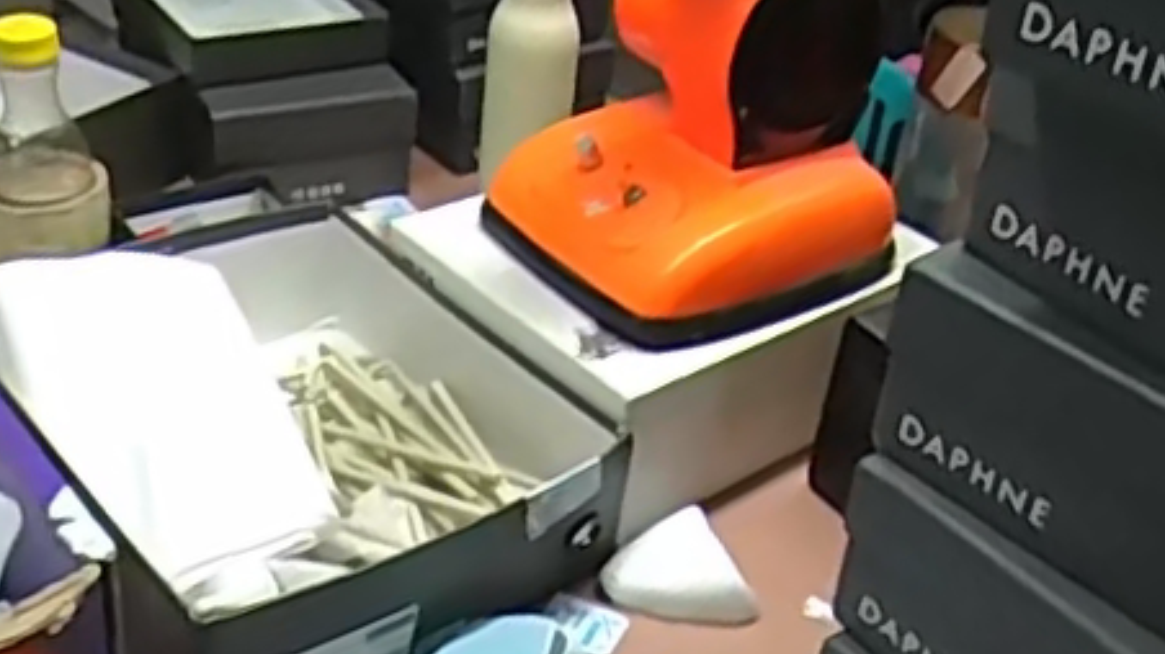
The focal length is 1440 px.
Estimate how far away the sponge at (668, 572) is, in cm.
79.0
